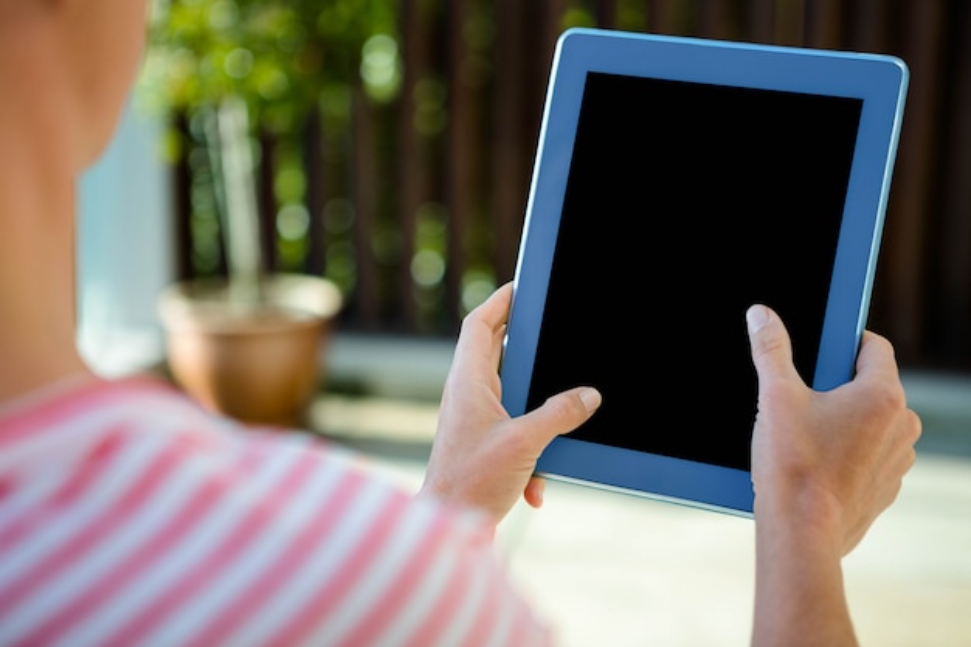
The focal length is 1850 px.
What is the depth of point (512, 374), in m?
0.98
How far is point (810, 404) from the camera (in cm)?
87.9
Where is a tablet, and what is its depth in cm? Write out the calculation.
Pixel: (692, 247)
Opposite edges: (594, 484), (776, 47)
Size in pixels = sqrt((776 - 594)^2 + (484 - 47)^2) = 473 px
Physical size ≈ 24.8 cm
Distance from the camera = focal length * physical size / size in pixels = 1850 * 24.8 / 473 = 97.0 cm
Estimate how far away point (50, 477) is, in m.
0.65
